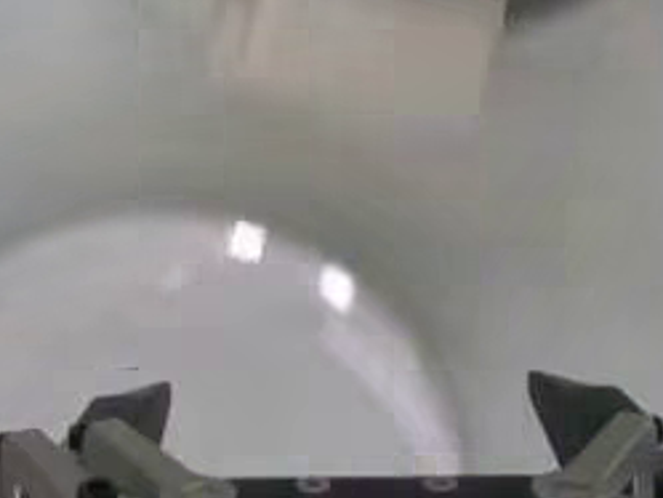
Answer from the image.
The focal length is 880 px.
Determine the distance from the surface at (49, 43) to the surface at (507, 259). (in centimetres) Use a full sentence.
Taking depth into account, the surface at (49, 43) and the surface at (507, 259) are 27.3 cm apart.
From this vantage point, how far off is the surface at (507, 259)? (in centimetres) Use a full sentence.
In this image, the depth of the surface at (507, 259) is roughly 49.7 cm.
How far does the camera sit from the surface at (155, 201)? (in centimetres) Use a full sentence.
The distance between the lens and the surface at (155, 201) is 45.2 cm.
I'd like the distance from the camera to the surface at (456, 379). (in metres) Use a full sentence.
From the viewpoint of this photo, the surface at (456, 379) is 0.488 m away.
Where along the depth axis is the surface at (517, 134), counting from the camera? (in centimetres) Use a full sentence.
The surface at (517, 134) is at a depth of 50.2 cm.
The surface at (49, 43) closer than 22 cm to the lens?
No
